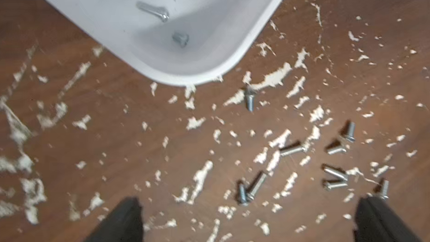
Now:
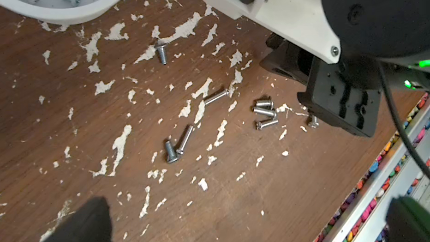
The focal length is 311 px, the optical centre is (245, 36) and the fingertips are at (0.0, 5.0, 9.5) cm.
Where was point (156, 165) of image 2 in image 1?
[227, 202]
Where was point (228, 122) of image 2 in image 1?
[298, 175]
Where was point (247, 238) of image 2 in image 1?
out of view
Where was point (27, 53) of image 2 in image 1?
[139, 83]
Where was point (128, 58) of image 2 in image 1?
[219, 100]
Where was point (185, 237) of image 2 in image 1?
out of view
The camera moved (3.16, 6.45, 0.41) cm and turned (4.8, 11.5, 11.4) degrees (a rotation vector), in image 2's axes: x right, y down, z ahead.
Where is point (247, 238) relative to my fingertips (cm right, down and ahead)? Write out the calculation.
Same point in image 1: out of view, so can't triangulate
Depth by eye ~ 26.2 cm
Right of the camera ~ 0.1 cm
Down from the camera ~ 15.9 cm
From the fingertips = (right, down, depth) - fingertips = (0.1, 15.9, 26.2) - (0.0, 5.0, 9.5) = (0.1, 10.9, 16.7) cm
Is that point where the fingertips would close? no
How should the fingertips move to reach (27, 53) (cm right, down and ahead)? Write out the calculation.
Same point in image 1: (139, 83)
Lens distortion: small
Corrected for the turn = (139, 83) rotated by (-4.8, -11.5, -11.4) degrees = (76, 145)
Parallax in y = 145 - 53 = 92 px
Pixels from centre = 145 - 36 = 109 px
Depth = (focal length * move down - pixels from centre * move ahead) / parallax = (311 * 6.45 - 109 * 0.41) / 92 = (2005.95 - 44.69) / 92 = 1961.26 / 92 = 21.3 cm
Right of the camera = (x - centre x) * depth / focal length = (27 - 245) * 21.3 / 311 = -14.9 cm
Down from the camera = (y - centre y) * depth / focal length = (53 - 36) * 21.3 / 311 = 1.2 cm
From the fingertips = (right, down, depth) - fingertips = (-14.9, 1.2, 21.3) - (0.0, 5.0, 9.5) = (-14.9, -3.8, 11.8) cm
Is that point where the fingertips would close? no
